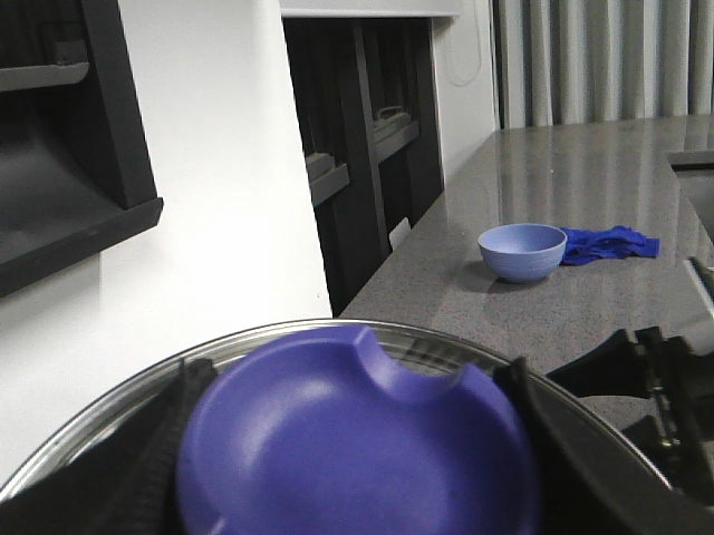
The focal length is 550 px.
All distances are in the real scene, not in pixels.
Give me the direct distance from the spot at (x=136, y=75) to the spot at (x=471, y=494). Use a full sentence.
A string stretched from the spot at (x=136, y=75) to the spot at (x=471, y=494) would measure 51.1 cm.
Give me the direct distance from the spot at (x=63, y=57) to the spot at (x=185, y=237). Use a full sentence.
A string stretched from the spot at (x=63, y=57) to the spot at (x=185, y=237) would measure 23.6 cm.
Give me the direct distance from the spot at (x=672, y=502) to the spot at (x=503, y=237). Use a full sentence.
A string stretched from the spot at (x=672, y=502) to the spot at (x=503, y=237) would measure 97.0 cm.
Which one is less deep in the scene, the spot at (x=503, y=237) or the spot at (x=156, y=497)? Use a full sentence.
For the spot at (x=503, y=237) versus the spot at (x=156, y=497), closer to the camera is the spot at (x=156, y=497).
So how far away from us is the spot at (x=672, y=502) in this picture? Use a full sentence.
The spot at (x=672, y=502) appears at a camera distance of 6.7 cm.
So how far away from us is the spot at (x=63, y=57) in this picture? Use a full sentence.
From the viewpoint of this photo, the spot at (x=63, y=57) is 37.0 cm away.
